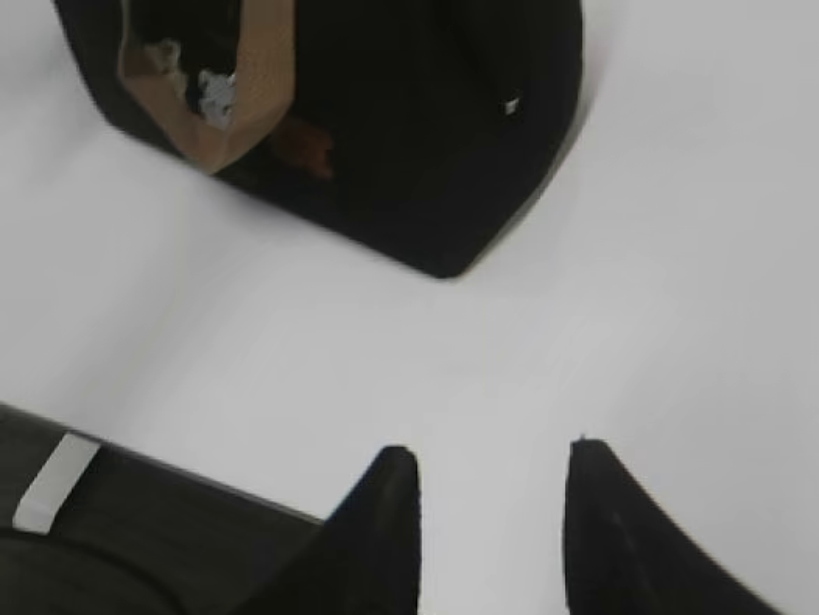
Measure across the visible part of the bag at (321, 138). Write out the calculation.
True size ≈ 26.2 cm
Opposite edges: (137, 138), (564, 138)
Apparent size = 564 - 137 = 427 px
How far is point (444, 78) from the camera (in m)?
0.327
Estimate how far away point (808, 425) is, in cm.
35.4
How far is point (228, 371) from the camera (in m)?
0.390
